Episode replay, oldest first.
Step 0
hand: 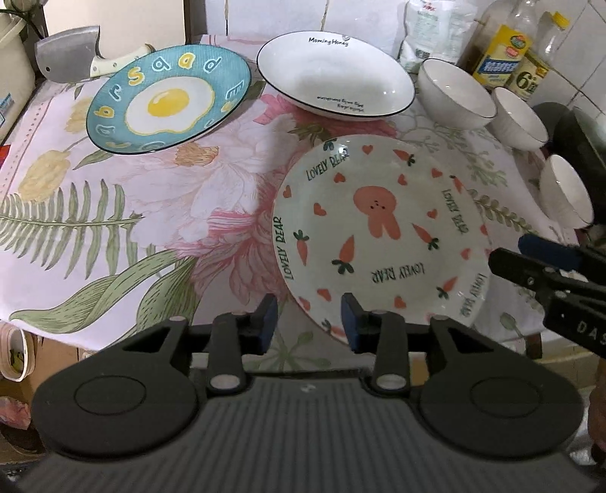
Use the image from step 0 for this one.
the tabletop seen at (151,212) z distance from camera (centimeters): 22.5
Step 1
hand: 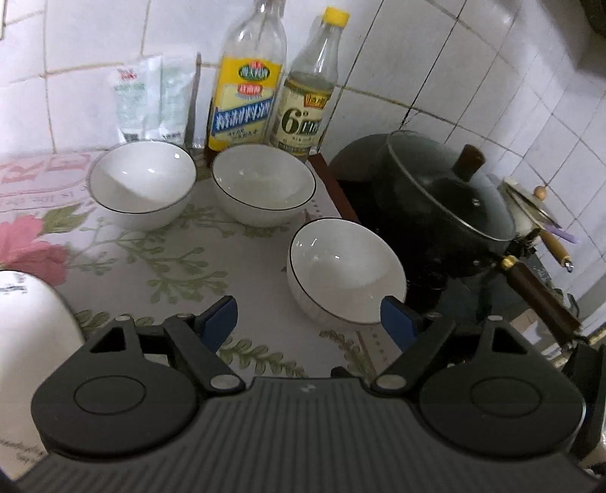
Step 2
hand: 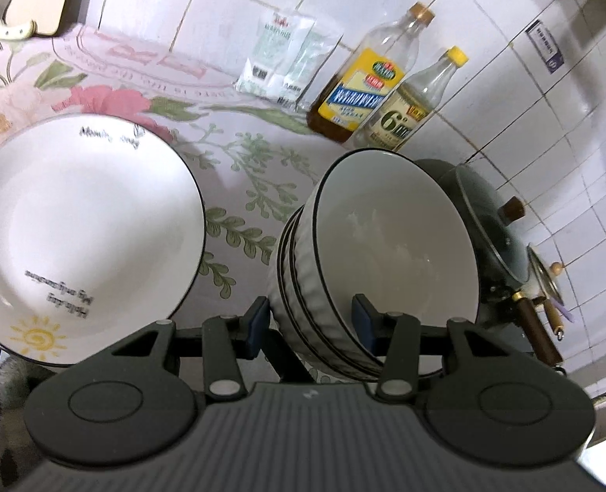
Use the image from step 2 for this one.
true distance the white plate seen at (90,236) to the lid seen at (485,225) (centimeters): 46.9
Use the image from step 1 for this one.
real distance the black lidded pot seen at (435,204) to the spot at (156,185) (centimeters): 32.4
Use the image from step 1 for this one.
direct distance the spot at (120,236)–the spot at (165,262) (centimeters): 6.4
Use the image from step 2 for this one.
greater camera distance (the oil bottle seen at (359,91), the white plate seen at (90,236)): oil bottle
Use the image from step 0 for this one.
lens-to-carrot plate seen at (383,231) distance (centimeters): 24.5
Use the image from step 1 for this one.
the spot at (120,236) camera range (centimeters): 25.2
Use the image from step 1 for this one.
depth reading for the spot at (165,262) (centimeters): 25.5
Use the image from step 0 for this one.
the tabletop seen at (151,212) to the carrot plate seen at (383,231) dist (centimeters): 20.8
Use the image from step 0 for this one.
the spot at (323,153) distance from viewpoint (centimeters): 24.3
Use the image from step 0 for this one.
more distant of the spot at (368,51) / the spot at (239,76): spot at (368,51)
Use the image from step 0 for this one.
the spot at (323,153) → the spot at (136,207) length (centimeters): 17.8
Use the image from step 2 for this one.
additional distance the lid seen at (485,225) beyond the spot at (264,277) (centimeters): 10.6
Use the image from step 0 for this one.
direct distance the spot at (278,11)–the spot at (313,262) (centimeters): 37.2
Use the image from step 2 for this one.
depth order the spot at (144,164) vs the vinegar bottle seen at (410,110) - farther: vinegar bottle seen at (410,110)
